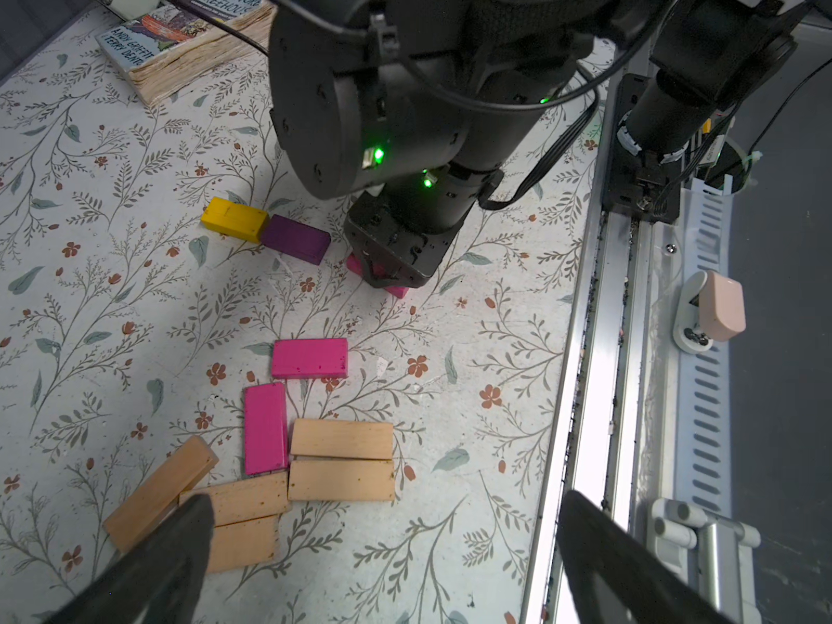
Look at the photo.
Query: If grasping right here misses the purple block at (x=287, y=237), was the gripper too far to the left or right in the camera view?
Result: Right
Query: Seen from the camera, to align the gripper with the yellow block at (x=235, y=219), should I move the yellow block at (x=235, y=219) right or left?
Result: Right
Query: If the photo were read like a map with north at the top, which of the yellow block at (x=235, y=219) or the magenta block at (x=301, y=358) would be further north?
Result: The yellow block
Query: If the image were displayed upside down on a monitor, which of the purple block at (x=287, y=237) or the magenta block at (x=301, y=358) would a viewer see further down the screen?
Result: The purple block
